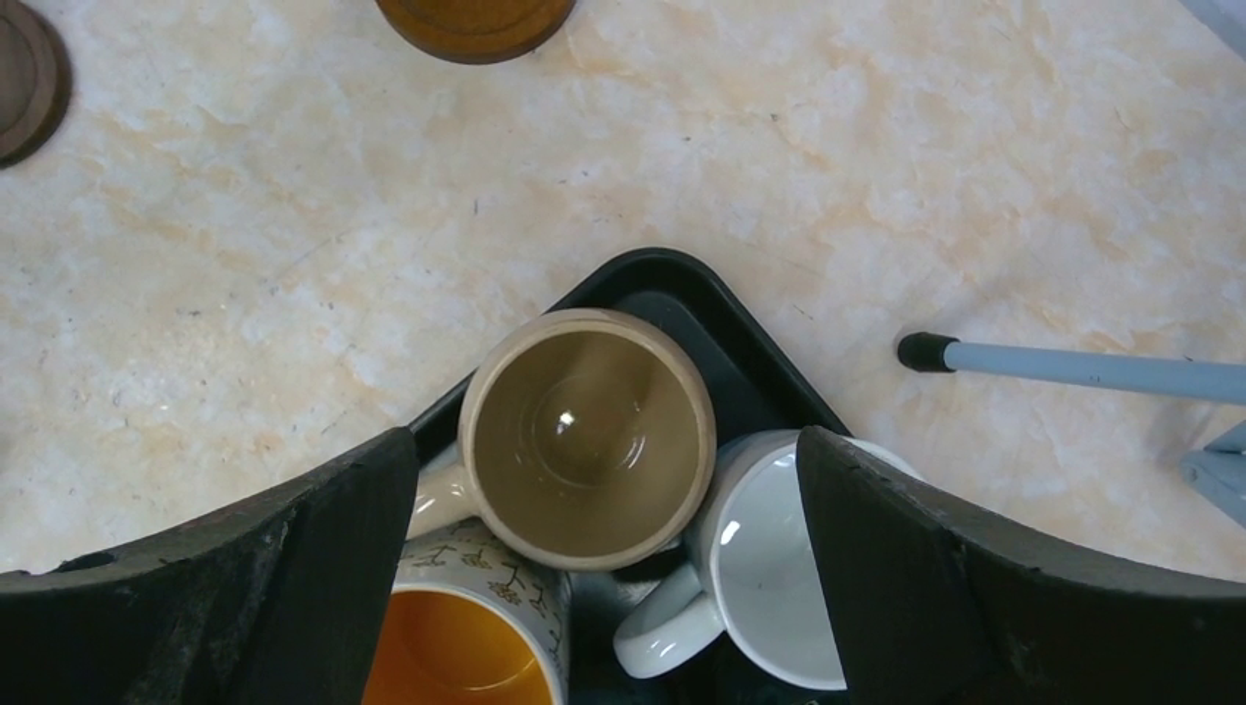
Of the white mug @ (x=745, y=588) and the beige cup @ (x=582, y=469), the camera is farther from the beige cup.
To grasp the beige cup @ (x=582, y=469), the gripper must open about 8.9 centimeters.
